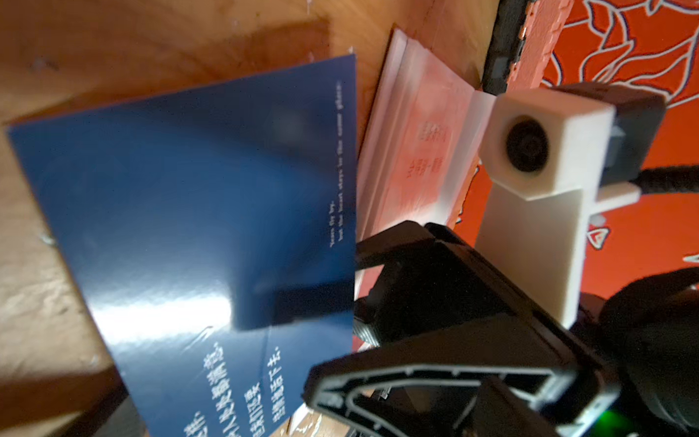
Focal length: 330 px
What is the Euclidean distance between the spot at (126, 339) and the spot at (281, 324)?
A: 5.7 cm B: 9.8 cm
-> A
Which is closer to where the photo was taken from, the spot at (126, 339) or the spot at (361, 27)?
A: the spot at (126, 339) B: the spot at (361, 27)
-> A
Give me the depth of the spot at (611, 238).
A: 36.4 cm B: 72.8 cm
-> B
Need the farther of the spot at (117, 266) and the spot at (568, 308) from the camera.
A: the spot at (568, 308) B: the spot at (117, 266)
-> A
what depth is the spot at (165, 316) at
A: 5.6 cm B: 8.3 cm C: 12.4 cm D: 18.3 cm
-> B
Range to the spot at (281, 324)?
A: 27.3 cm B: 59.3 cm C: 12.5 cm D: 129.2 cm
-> C
